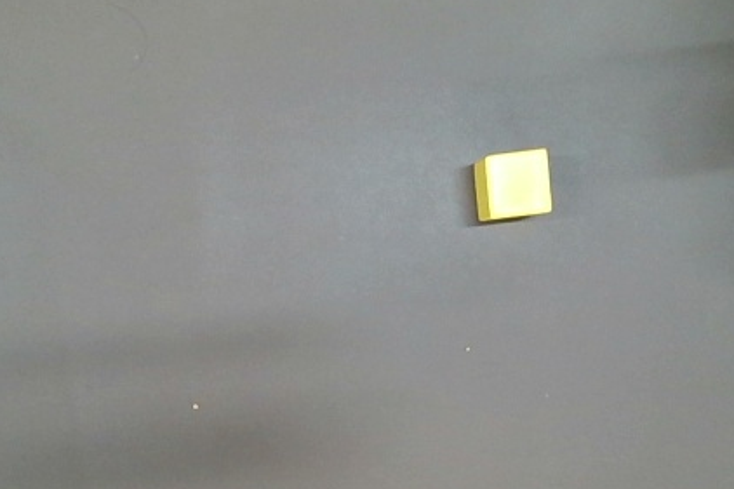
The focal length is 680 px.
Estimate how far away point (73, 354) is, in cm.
59.5
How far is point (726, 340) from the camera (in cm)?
59.0
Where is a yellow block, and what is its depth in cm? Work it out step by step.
Pixel: (510, 180)
Edge pixels: (477, 189), (549, 180)
Size in pixels = sqrt((549 - 477)^2 + (189 - 180)^2) = 73 px
True size ≈ 5.6 cm
Depth = focal length * true size / size in pixels = 680 * 5.6 / 73 = 52.2 cm
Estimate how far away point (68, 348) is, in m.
0.595
